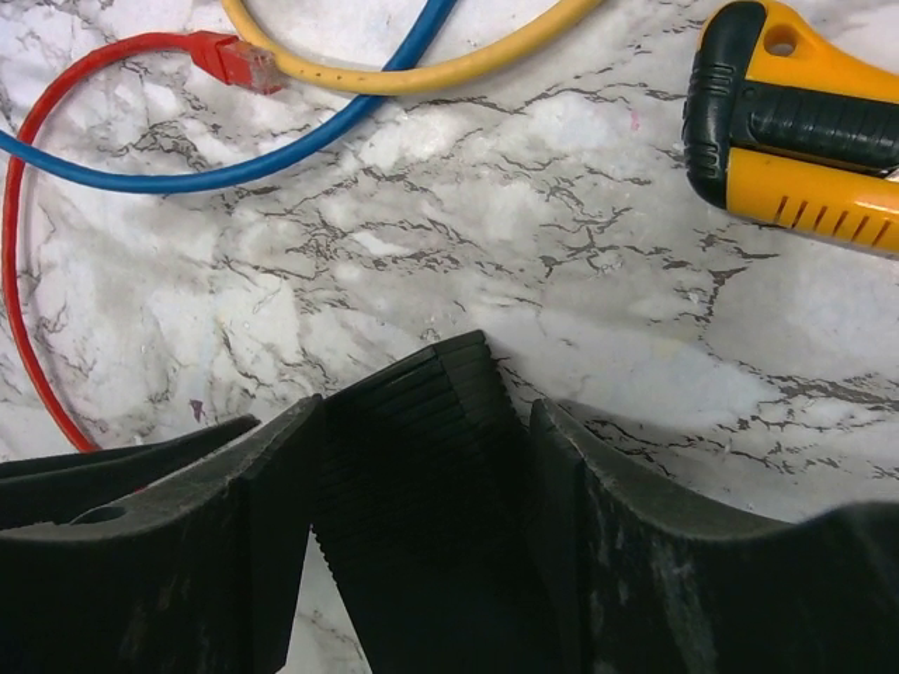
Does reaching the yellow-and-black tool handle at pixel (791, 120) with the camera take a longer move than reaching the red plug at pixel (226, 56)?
no
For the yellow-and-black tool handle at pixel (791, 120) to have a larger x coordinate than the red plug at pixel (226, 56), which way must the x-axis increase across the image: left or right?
right
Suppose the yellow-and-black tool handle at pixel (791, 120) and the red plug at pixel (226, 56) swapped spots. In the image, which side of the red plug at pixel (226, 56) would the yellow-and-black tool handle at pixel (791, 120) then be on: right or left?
left
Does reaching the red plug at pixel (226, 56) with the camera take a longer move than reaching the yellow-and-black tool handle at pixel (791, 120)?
yes
